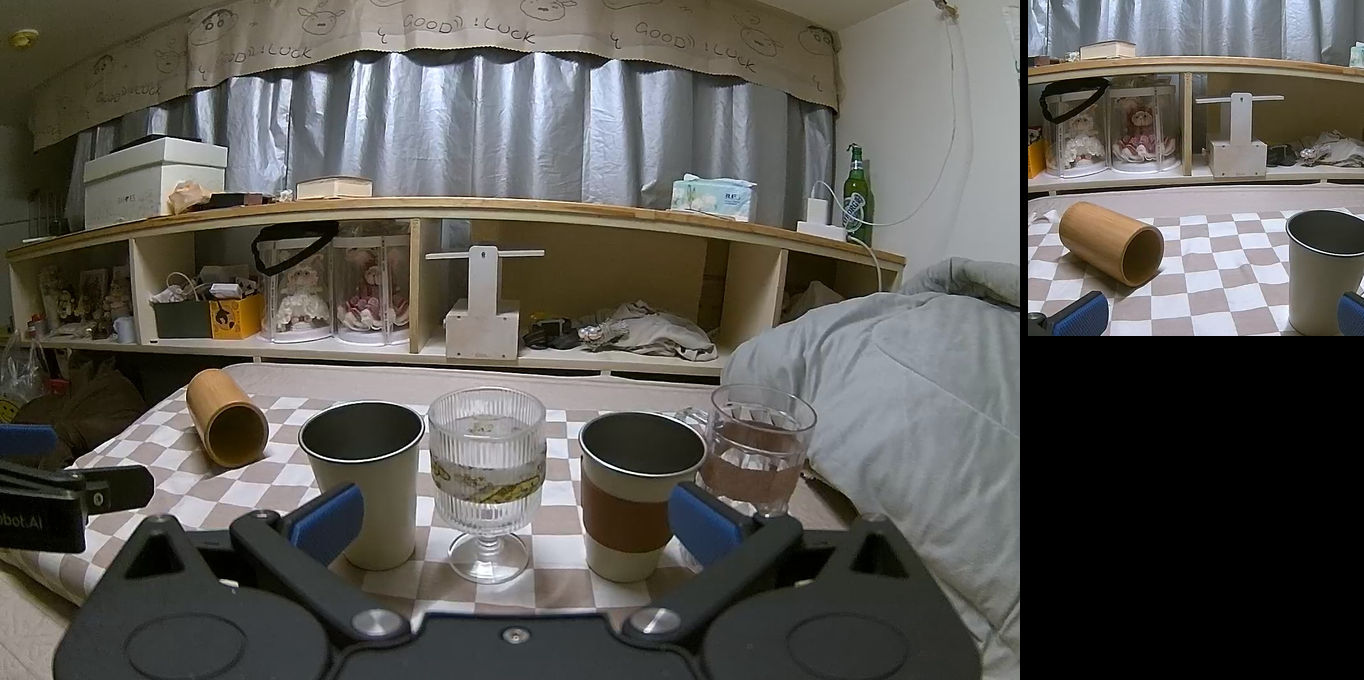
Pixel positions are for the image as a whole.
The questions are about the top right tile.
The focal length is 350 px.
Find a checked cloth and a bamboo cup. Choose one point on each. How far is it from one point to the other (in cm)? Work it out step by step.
Checked cloth: at (1223, 320), depth ≈ 33.5 cm
Bamboo cup: at (1112, 243), depth ≈ 35.6 cm
Offset across the image ≈ 13.9 cm
Depth offset = 35.6 − 33.5 = 2.1 cm
Total distance = √(offset across the image² + depth offset²) = √(13.9² + 2.1²) = 14.1 cm
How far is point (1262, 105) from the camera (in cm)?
103.7
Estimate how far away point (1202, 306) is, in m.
0.354
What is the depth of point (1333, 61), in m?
1.095
